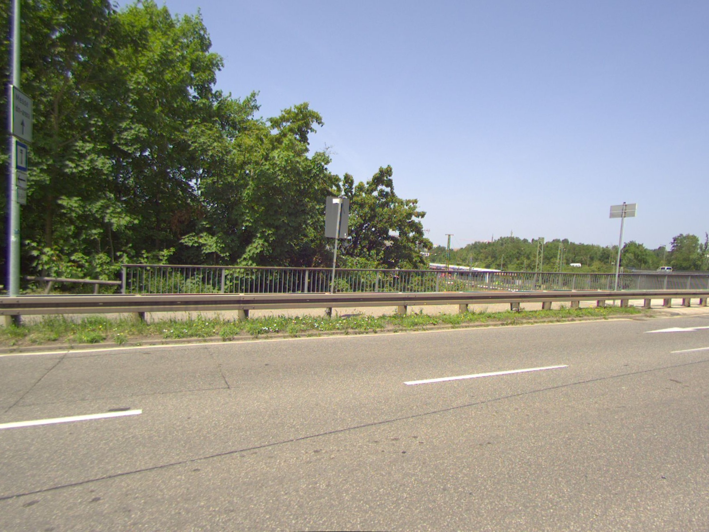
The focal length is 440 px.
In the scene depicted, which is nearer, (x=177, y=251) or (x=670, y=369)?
(x=670, y=369)

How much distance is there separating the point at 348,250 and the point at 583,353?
11.7m

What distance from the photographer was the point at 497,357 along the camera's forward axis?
7236 millimetres

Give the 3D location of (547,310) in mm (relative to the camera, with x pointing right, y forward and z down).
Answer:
(5629, 12900, 1258)

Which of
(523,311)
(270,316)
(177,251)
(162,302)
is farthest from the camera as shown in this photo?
(177,251)

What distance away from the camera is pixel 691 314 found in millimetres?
14591

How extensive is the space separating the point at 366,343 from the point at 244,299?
2.75 m

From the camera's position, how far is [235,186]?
13047mm

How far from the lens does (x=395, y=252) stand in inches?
678

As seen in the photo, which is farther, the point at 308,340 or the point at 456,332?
the point at 456,332

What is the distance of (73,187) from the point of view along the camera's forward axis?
11700 millimetres

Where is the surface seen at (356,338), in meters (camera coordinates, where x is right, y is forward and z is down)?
(0.03, 8.57, 1.36)

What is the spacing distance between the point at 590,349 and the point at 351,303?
191 inches

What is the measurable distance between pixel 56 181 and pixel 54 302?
711 cm

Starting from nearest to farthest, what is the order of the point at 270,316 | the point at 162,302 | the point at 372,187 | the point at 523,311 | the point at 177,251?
the point at 162,302 → the point at 270,316 → the point at 523,311 → the point at 177,251 → the point at 372,187

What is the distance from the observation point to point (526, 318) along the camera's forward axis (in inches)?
471

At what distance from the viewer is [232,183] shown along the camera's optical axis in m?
13.0

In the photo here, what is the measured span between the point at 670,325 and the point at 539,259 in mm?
21850

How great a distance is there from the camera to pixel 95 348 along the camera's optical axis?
7055 mm

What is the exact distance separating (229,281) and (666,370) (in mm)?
10580

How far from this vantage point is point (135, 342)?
7510mm

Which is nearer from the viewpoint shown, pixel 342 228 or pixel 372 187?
pixel 342 228

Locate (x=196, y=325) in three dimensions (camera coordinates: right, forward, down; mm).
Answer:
(-3064, 8383, 1100)
